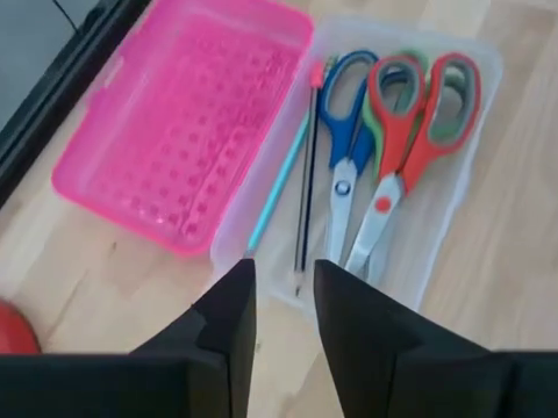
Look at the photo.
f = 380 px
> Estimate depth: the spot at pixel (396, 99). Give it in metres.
About 0.276 m from the camera.
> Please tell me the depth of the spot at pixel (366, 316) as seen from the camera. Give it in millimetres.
Approximately 72 mm.
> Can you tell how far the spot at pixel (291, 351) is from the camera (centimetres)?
Depth: 25.3 cm.
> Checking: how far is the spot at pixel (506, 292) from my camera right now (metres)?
Around 0.248 m.
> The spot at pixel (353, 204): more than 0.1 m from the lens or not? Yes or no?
Yes.
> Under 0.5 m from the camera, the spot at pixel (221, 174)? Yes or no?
Yes.
